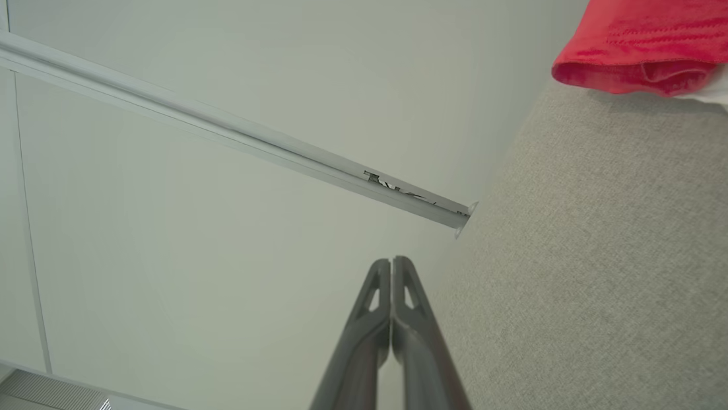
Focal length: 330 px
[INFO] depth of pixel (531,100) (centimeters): 67.2
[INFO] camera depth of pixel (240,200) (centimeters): 80.8
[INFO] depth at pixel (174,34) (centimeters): 67.4
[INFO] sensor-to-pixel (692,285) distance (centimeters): 13.9
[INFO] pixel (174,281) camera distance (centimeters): 90.7
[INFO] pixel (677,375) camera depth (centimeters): 13.0
